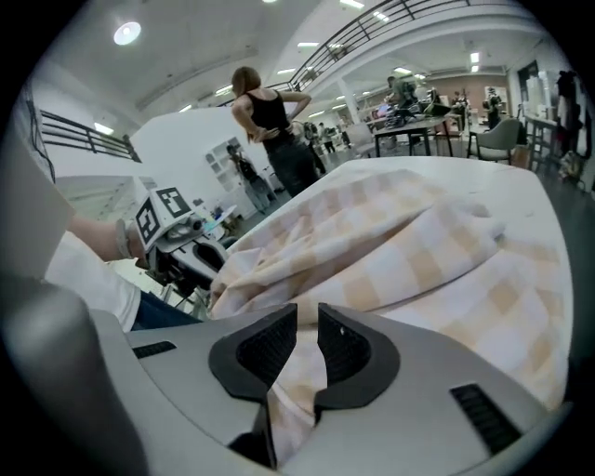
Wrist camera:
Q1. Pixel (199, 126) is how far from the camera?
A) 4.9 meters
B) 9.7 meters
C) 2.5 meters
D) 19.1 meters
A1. C) 2.5 meters

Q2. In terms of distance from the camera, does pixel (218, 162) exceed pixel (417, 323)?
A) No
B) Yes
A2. B) Yes

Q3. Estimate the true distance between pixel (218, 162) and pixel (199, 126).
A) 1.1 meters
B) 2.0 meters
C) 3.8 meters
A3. A) 1.1 meters

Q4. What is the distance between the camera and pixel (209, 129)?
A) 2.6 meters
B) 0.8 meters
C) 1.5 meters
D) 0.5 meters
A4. A) 2.6 meters

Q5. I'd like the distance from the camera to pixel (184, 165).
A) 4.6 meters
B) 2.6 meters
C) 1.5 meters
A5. B) 2.6 meters

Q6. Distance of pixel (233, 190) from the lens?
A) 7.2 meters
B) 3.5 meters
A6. B) 3.5 meters

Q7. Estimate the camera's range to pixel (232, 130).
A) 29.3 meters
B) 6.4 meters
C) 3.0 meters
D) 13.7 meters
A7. C) 3.0 meters

